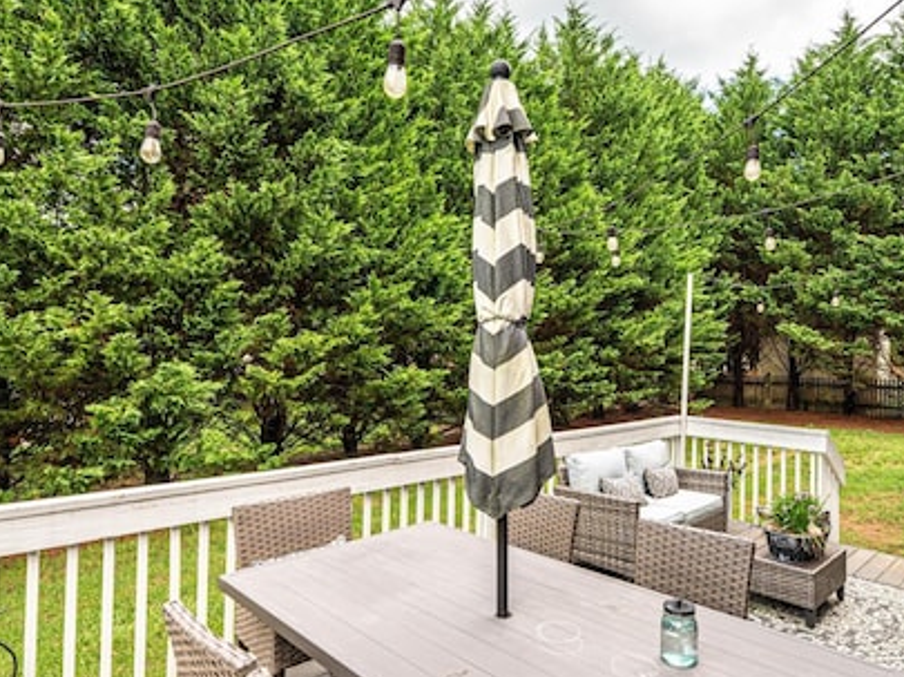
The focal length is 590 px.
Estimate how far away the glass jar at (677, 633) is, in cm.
164.1
